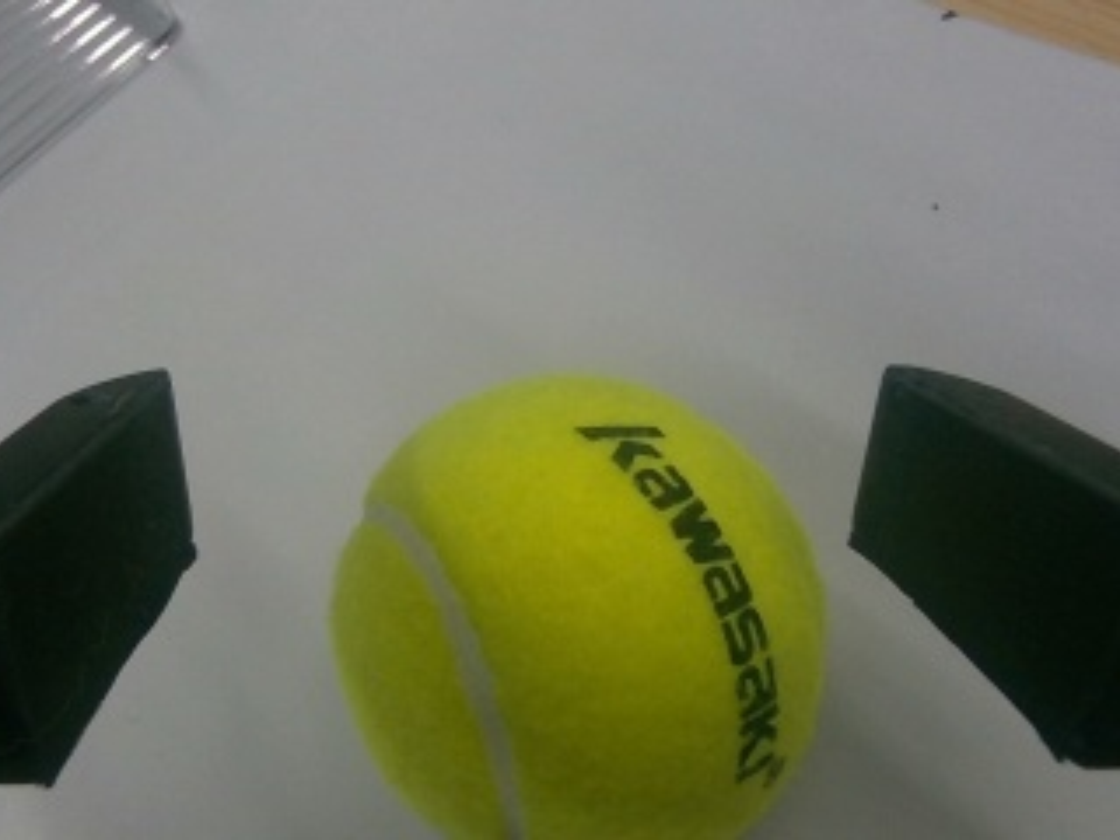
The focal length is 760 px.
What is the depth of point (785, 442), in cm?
14.7
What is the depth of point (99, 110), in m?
0.23
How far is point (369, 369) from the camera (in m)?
0.17
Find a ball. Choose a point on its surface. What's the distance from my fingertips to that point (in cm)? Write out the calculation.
Where the fingertips would meet: at (527, 463), depth ≈ 11.2 cm
Ball: at (579, 607), depth ≈ 7.8 cm
Forward = object depth − fingertip depth = 7.8 − 11.2 = -3.4 cm
Right of the fingertips ≈ 0.3 cm
Down from the fingertips ≈ 1.3 cm
Total distance = √(forward² + right² + down²) = √((-3.4)² + 0.3² + 1.3²) = 3.7 cm
